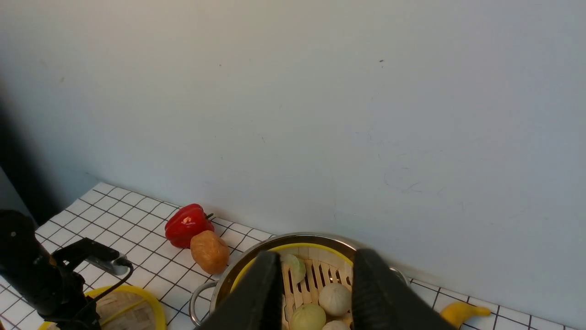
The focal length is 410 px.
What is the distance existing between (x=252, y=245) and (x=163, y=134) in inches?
11.32

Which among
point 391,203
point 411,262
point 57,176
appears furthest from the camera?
point 57,176

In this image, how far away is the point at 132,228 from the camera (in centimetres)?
92.9

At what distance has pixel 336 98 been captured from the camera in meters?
0.603

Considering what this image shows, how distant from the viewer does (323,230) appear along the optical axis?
2.580ft

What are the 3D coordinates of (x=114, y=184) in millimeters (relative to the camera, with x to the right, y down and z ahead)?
(-473, 30, 1052)

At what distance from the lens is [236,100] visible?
2.270ft

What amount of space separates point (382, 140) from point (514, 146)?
0.172 metres

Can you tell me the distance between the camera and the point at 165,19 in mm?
660

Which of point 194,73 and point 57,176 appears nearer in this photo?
point 194,73

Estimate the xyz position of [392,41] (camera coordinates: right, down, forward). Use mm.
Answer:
(113, -162, 517)

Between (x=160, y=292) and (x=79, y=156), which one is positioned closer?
(x=160, y=292)

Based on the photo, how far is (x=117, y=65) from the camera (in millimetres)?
777

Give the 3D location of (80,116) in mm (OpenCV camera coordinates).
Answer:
(-496, -126, 934)

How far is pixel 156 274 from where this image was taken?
0.815 metres

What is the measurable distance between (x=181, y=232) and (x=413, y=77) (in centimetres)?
52.9

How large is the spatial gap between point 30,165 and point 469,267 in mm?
1201

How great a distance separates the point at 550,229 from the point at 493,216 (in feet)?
0.238

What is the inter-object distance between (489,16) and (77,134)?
91.4cm

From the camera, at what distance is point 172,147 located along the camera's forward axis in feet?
2.778

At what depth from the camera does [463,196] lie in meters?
0.606

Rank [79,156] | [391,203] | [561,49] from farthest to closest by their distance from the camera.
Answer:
1. [79,156]
2. [391,203]
3. [561,49]

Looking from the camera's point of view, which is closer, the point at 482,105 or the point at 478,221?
the point at 482,105
